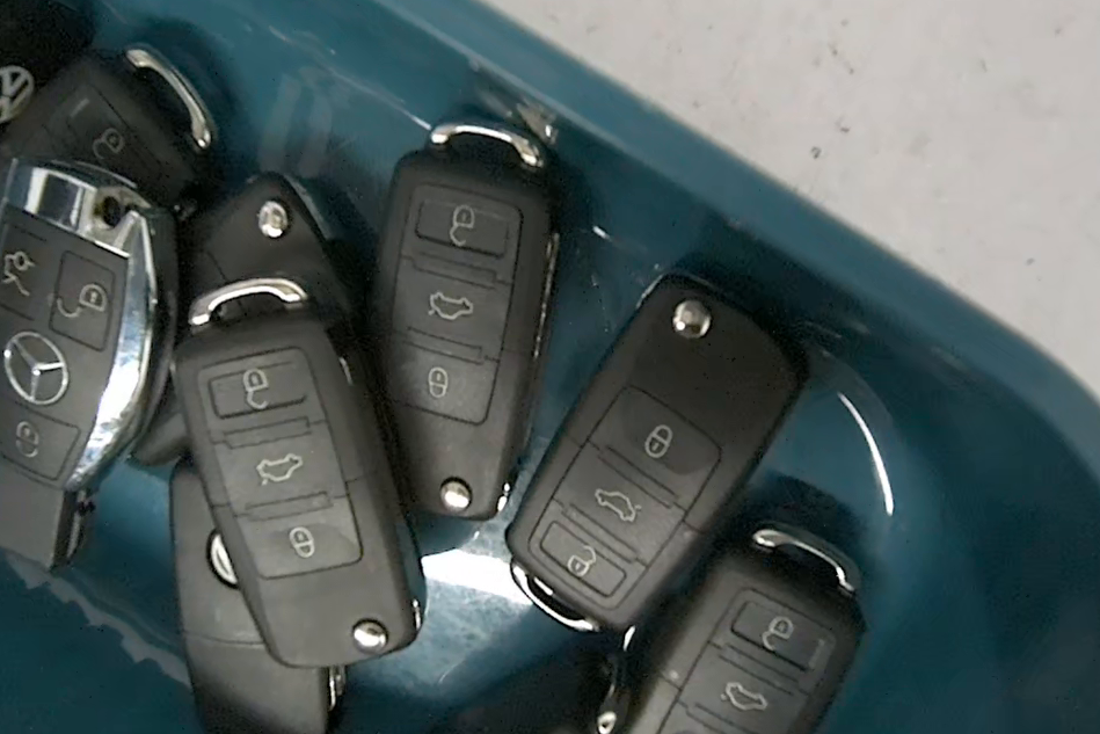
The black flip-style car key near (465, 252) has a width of 3.2 cm.
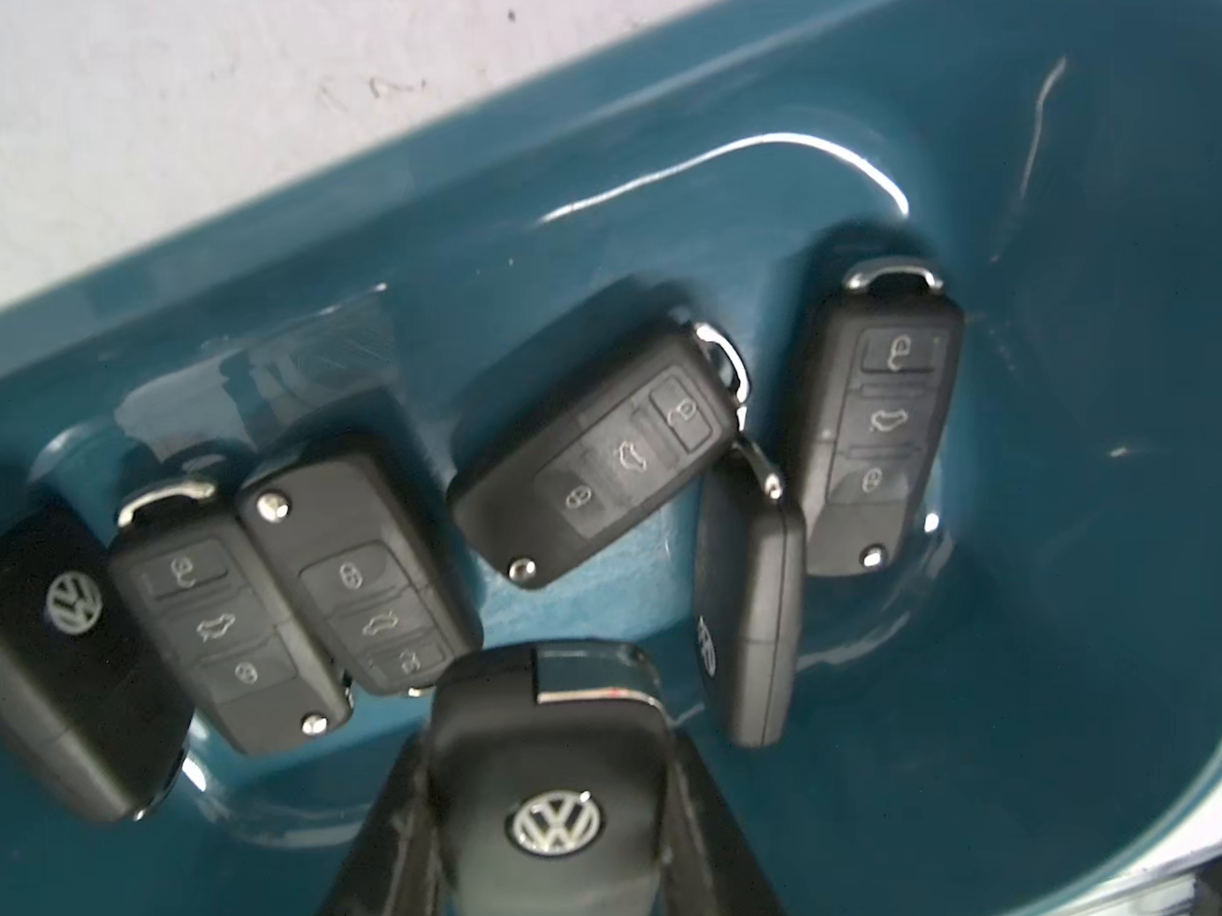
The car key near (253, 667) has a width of 2.9 cm.
